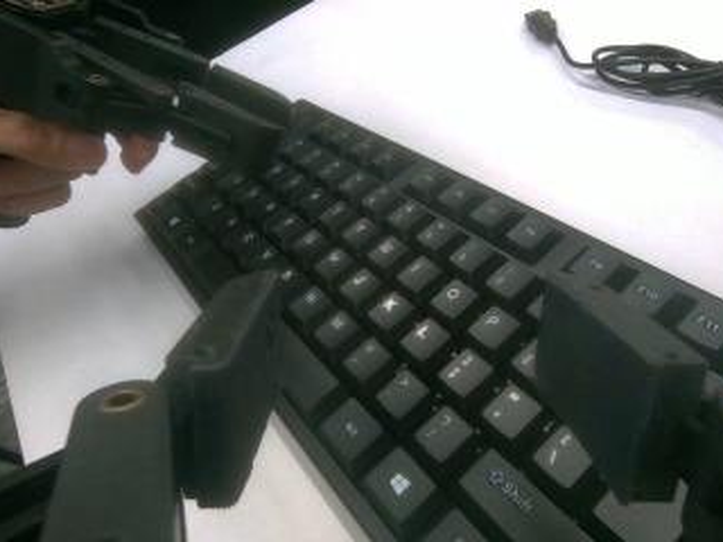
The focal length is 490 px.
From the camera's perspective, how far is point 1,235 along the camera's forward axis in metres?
0.340

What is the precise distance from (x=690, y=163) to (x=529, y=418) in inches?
6.14

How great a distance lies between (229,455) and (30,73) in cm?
17.1

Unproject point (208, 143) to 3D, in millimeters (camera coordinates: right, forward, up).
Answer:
(-57, 182, 47)

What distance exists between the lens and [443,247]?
19.5 cm

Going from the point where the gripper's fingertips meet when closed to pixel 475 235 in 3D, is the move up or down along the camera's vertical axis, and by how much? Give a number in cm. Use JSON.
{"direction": "up", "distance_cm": 2.3}

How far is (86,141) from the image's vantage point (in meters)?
0.201

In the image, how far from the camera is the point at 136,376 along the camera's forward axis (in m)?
0.223

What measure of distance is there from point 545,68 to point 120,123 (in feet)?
0.813

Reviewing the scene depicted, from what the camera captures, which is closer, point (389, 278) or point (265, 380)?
point (265, 380)

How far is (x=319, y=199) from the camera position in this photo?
23.8 cm

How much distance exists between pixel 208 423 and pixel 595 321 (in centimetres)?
6.1

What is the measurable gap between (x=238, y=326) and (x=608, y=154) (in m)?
0.222

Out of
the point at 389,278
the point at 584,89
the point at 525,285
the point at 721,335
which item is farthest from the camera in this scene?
the point at 584,89

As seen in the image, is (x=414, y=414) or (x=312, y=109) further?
(x=312, y=109)

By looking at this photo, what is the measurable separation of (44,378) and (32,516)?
0.692 ft

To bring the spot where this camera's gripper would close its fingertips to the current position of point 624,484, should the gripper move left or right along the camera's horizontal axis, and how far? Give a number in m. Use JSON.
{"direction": "right", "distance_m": 0.029}

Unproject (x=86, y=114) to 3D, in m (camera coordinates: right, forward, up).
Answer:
(-0.098, 0.175, 0.056)

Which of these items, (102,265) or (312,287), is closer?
(312,287)

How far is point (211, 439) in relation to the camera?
0.230 ft

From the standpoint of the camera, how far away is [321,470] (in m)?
0.157

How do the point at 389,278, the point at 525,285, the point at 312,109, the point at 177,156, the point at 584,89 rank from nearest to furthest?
the point at 525,285
the point at 389,278
the point at 584,89
the point at 312,109
the point at 177,156

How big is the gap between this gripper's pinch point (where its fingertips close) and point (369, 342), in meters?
0.066

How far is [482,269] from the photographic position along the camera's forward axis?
0.600 feet

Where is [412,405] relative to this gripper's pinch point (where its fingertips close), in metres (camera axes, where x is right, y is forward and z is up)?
(0.006, 0.043, -0.034)

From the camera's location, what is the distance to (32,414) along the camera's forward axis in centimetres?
22.5

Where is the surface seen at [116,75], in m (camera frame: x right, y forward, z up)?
(-0.088, 0.176, 0.070)
